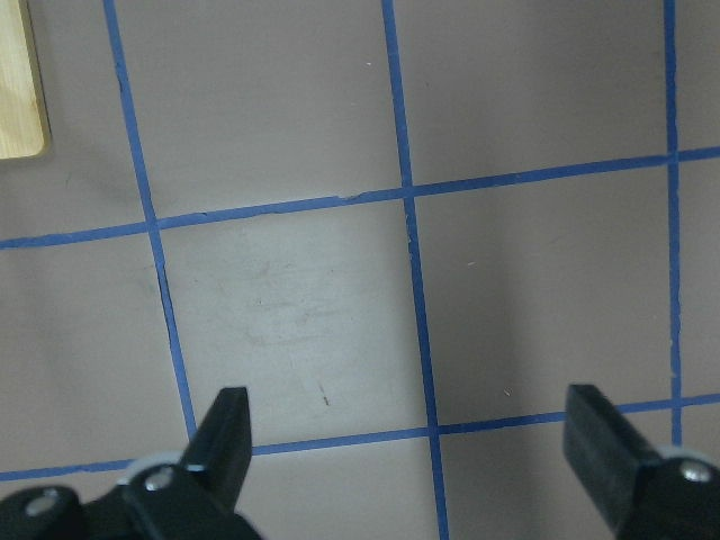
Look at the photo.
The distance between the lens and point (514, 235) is 48.8 cm.
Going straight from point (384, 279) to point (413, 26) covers 22.5 cm.
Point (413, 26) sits 45.4 cm from the camera.
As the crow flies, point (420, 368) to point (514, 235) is 15.6 cm.
